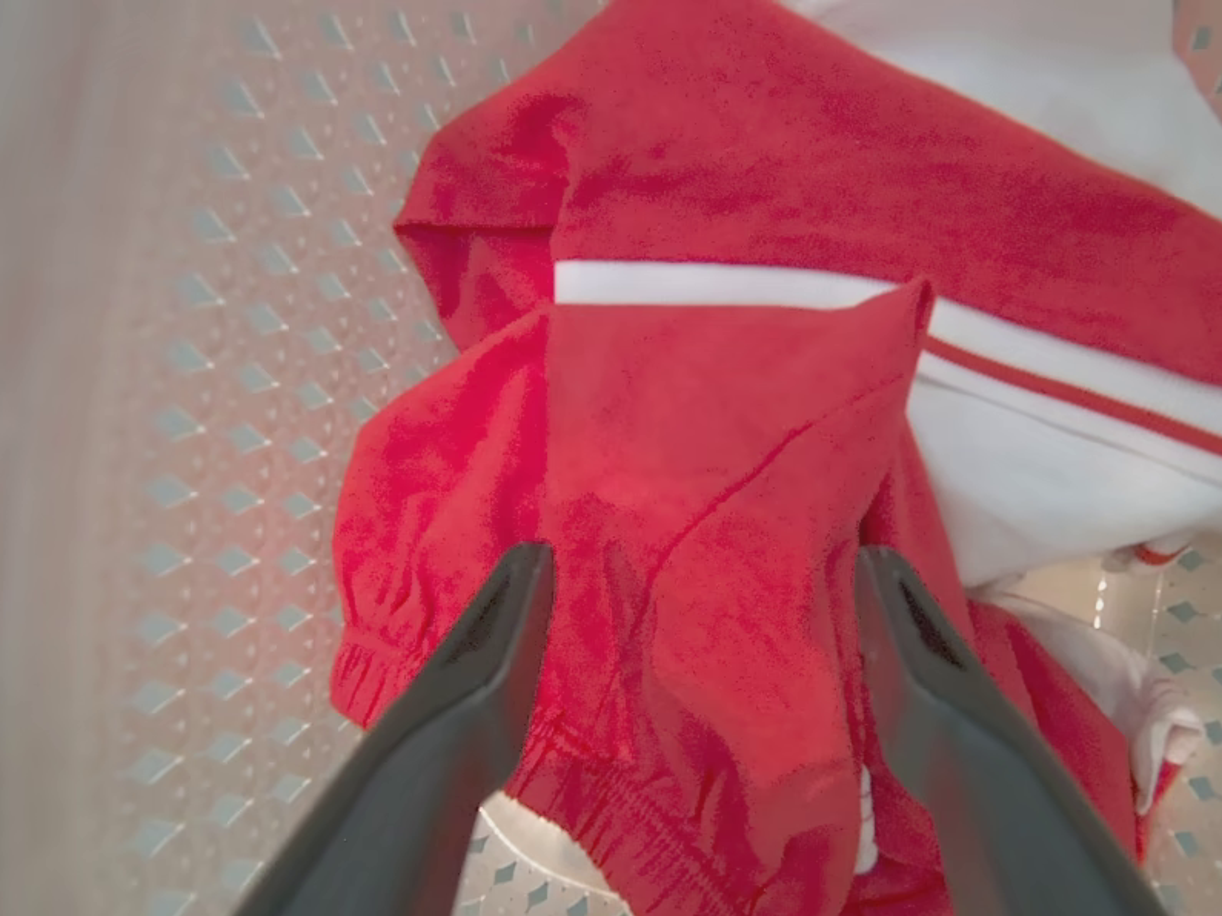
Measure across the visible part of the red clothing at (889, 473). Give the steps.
Actual size ~ 23.1 cm
Edges: (473, 110), (1196, 740)
Size in pixels = sqrt((1196 - 473)**2 + (740 - 110)**2) = 959 px
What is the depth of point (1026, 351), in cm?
15.3
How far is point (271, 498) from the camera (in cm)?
14.6
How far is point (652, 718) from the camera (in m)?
0.137
